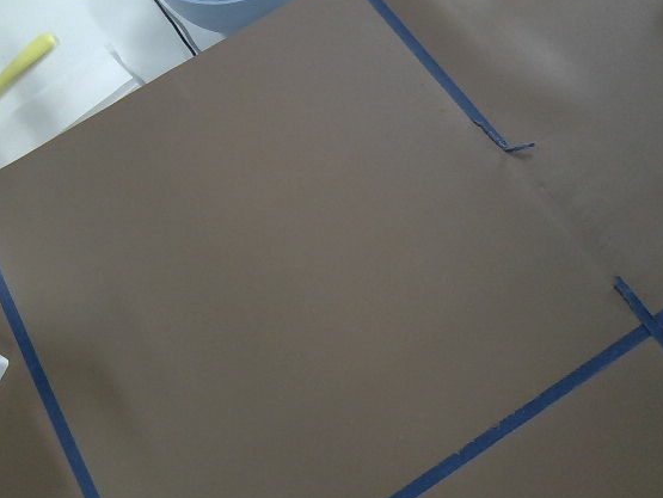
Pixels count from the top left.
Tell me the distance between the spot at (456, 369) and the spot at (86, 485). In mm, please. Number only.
276

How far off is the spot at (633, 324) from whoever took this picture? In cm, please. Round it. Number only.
40

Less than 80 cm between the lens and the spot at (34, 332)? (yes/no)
Yes.

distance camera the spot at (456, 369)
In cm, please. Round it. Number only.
40

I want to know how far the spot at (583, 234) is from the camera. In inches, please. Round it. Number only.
17

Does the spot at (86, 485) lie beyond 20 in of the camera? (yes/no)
No.

